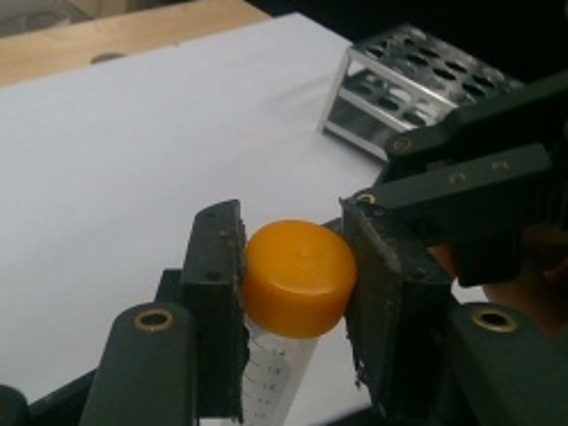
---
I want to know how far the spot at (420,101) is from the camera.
37.1 centimeters
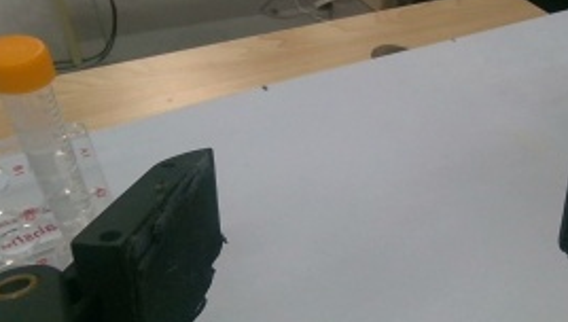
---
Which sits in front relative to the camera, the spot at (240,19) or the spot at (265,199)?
the spot at (265,199)
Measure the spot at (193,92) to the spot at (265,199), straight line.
14.4 centimeters
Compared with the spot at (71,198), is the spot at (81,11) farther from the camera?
yes
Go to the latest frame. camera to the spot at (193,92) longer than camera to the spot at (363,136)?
yes
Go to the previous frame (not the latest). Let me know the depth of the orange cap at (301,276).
9.1 centimeters
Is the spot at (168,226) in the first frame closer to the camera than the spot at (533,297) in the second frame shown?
no
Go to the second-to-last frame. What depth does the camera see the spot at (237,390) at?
7.9 centimeters
